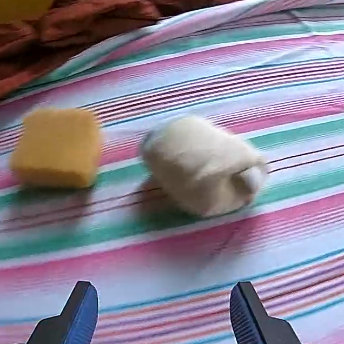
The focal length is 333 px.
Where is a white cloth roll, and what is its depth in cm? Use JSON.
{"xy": [203, 173], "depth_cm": 18.5}
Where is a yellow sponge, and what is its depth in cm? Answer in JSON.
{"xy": [57, 156], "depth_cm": 21.7}
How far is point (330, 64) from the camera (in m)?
0.27
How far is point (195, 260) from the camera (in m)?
0.20
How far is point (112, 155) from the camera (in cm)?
25.0
